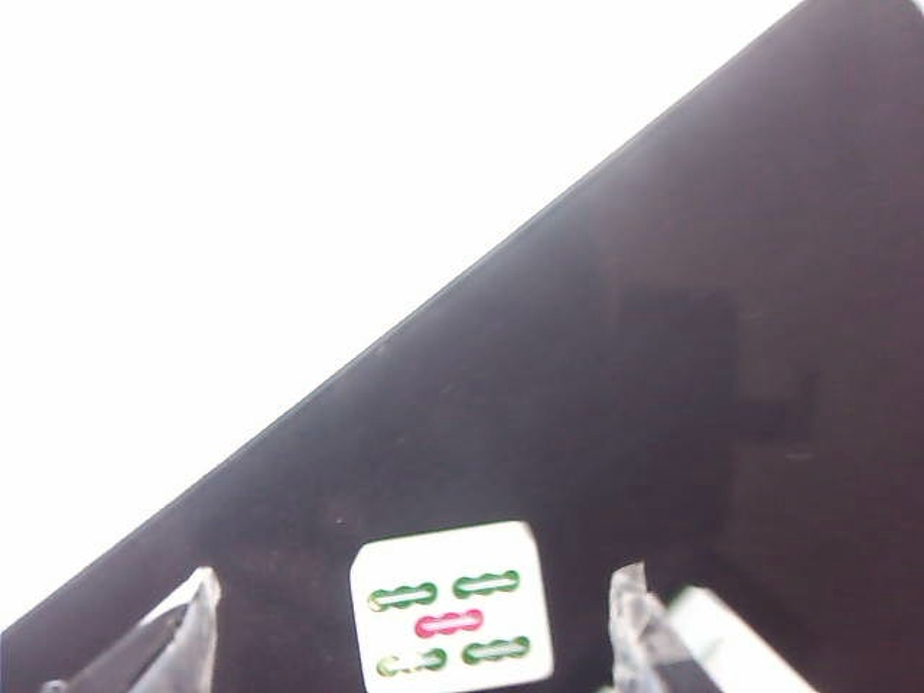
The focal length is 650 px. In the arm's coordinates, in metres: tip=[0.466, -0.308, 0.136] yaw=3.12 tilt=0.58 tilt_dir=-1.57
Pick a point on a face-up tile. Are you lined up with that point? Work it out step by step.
Face-up tile: pixel (452, 625)
Spot straight below the gripper: (443, 507)
Error right in the picture: about 0.005 m
Error up in the picture: about -0.024 m
Picture right, in the arm's axes = (cos(yaw), sin(yaw)) = (cos(3.12), sin(3.12)) = (-1.000, 0.022)
Picture up, in the arm's axes = (-sin(yaw), cos(yaw)) = (-0.022, -1.000)
Move = error right * picture right + error up * picture up = 0.005 * (-1.000, 0.022) + (-0.024) * (-0.022, -1.000) = (-0.004, 0.024) m
Goal = tip + move = (0.466, -0.308) + (-0.004, 0.024) = (0.462, -0.284) m
Distance to move = sqrt((-0.004)^2 + 0.024^2) = 0.024 m
Lined up (within 0.02 m)? 0.024 >= 0.02, so no
